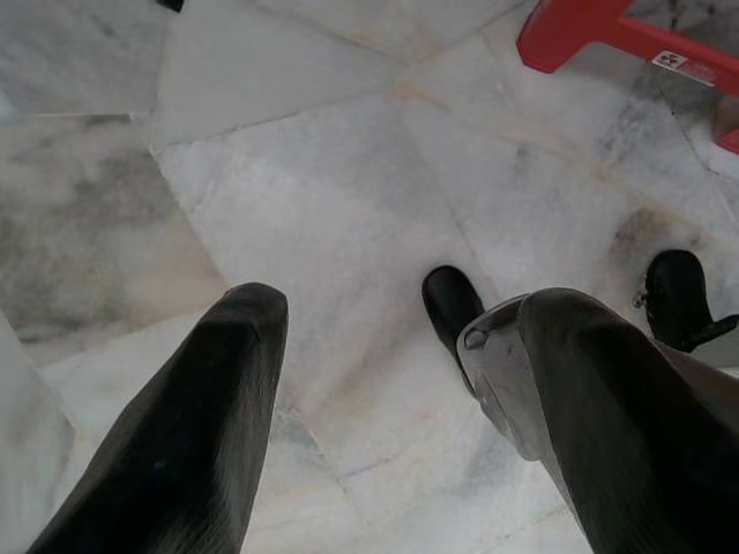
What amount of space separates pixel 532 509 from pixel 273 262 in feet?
1.637

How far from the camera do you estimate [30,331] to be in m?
0.685

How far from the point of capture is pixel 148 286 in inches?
26.28

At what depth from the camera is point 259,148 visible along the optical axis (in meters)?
0.645

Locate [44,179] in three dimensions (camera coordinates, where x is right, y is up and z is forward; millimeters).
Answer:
(-470, 138, 668)

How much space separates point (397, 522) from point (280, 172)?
51.8cm

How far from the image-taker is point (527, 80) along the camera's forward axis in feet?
2.046

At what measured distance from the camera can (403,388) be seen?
0.656 metres

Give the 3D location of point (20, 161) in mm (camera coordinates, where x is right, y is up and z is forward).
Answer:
(-505, 164, 668)

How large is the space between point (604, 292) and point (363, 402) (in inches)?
14.32

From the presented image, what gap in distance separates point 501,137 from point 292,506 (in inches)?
23.33

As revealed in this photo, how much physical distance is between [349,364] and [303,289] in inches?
4.83

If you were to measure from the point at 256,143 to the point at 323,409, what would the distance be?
1.247 feet

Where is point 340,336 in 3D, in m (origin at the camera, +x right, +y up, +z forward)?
(-0.048, -0.084, 0.657)

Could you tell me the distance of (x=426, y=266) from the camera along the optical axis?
2.123ft

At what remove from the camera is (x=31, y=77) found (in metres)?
0.659

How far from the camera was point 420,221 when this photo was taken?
643 mm

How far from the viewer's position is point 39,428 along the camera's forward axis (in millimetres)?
695
